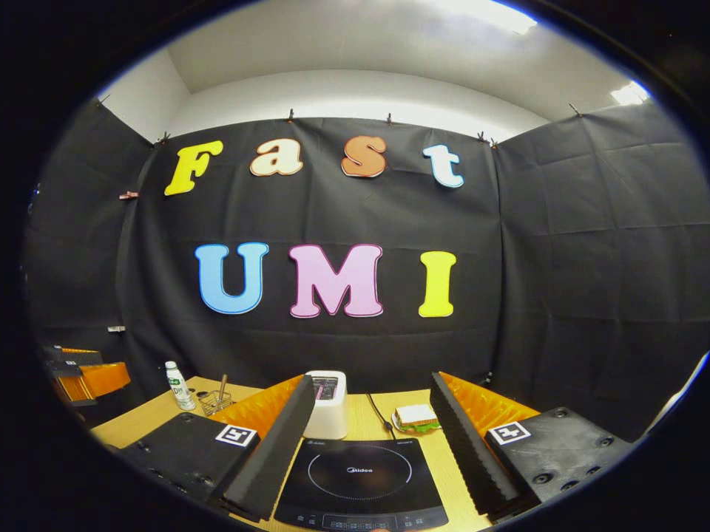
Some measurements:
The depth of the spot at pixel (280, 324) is 35.7 inches.
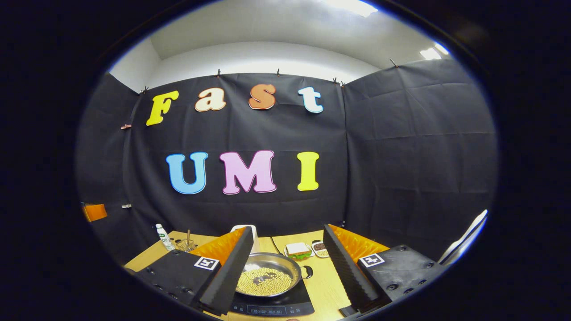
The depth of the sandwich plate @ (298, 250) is 22.8 inches.
